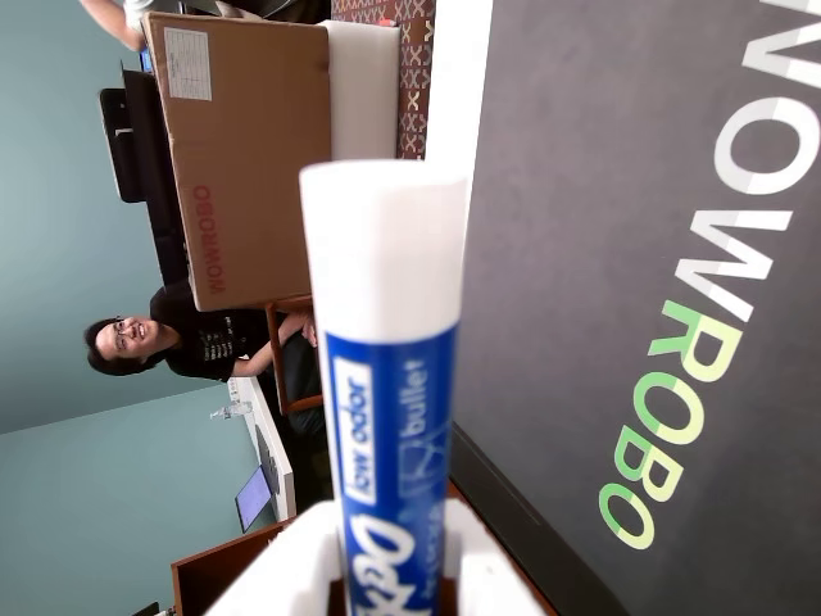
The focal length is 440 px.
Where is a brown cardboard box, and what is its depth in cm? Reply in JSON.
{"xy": [244, 84], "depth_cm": 58.6}
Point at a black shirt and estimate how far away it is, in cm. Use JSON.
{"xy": [218, 336], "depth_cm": 168.5}
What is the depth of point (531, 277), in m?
0.314
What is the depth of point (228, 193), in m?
0.643
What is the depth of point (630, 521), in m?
0.275
